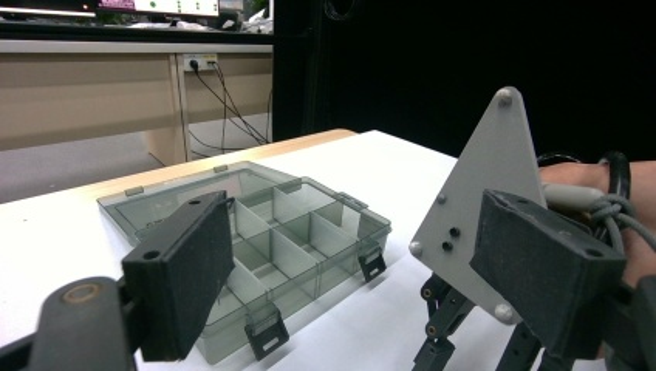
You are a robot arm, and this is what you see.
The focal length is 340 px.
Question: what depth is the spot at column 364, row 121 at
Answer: 111.4 centimetres

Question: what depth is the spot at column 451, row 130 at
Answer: 90.0 centimetres

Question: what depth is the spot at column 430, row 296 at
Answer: 21.3 centimetres

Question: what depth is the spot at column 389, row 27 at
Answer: 97.5 centimetres

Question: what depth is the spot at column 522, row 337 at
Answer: 16.7 centimetres

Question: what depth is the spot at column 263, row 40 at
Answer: 130.8 centimetres

